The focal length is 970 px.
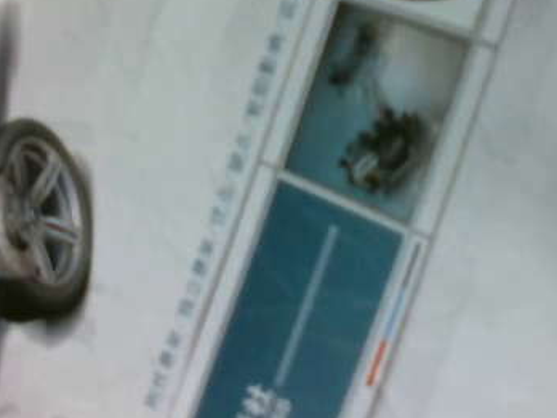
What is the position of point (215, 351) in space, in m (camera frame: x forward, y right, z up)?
(0.149, -0.010, -0.022)

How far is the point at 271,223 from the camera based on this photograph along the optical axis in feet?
0.48

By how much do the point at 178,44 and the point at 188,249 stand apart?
3.3 cm

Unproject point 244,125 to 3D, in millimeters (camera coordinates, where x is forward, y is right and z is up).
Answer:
(149, -5, 13)

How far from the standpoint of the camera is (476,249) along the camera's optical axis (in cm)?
12.9

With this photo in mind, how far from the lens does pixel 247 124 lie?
0.15 meters

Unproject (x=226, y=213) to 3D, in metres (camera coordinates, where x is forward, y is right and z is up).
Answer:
(0.150, -0.008, -0.001)

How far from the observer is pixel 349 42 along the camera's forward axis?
0.462 feet

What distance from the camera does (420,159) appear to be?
13.4cm

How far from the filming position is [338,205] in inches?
5.50

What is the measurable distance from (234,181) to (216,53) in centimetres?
2.1

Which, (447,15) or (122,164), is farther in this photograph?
(122,164)

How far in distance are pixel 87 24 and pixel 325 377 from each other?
75mm

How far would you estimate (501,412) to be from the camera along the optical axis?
0.414 feet

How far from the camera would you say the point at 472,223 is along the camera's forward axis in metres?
0.13

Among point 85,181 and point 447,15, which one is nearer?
point 447,15

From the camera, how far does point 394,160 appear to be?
0.447 feet

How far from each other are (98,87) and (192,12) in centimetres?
2.2

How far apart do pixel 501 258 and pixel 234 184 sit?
0.144 feet

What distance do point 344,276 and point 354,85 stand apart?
0.091 feet
